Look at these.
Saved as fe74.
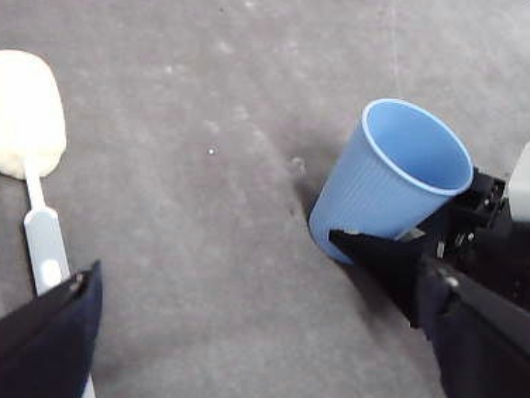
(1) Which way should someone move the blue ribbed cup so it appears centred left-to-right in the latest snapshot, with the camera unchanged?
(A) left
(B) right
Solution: (A) left
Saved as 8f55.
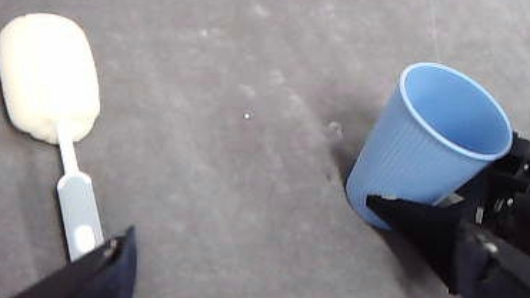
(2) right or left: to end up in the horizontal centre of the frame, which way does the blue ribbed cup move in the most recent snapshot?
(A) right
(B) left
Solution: (B) left
